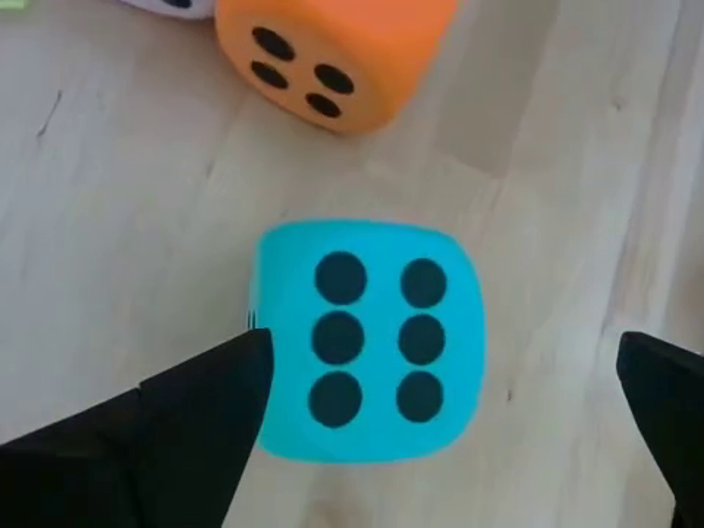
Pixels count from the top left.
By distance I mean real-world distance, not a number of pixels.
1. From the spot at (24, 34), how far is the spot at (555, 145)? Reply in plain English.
It's about 30.0 cm.
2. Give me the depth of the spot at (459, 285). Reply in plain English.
Roughly 18.6 cm.
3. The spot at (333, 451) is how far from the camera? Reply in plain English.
Depth: 16.7 cm.
